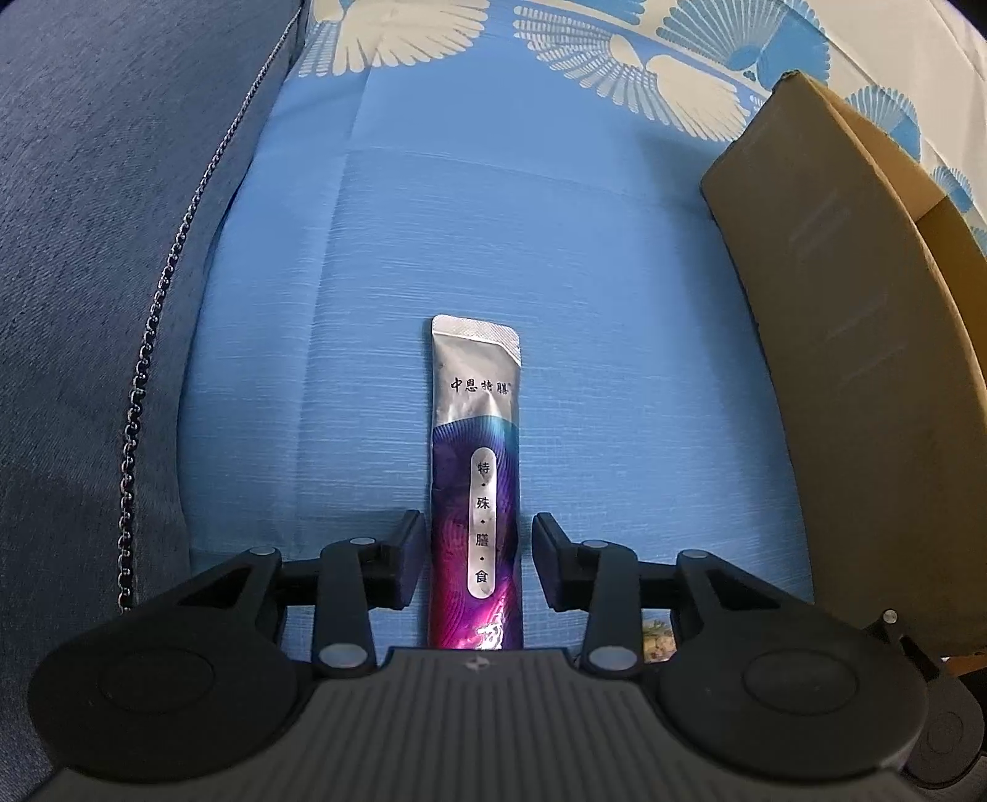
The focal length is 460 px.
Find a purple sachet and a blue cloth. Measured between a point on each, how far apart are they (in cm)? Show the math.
Purple sachet: at (474, 487), depth: about 17.2 cm
Blue cloth: at (617, 309), depth: about 23.0 cm
Difference across the image: about 11.1 cm
Depth difference = 23.0 - 17.2 = 5.8 cm
Total distance = sqrt(difference across the image^2 + depth difference^2) = sqrt(11.1^2 + 5.8^2) = 12.5 cm
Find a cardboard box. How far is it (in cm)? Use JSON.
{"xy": [851, 345], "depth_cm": 17.8}
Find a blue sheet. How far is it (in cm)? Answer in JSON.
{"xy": [554, 247], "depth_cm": 23.6}
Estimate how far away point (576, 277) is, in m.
0.232
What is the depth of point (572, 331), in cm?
21.8
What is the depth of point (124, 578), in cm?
10.5
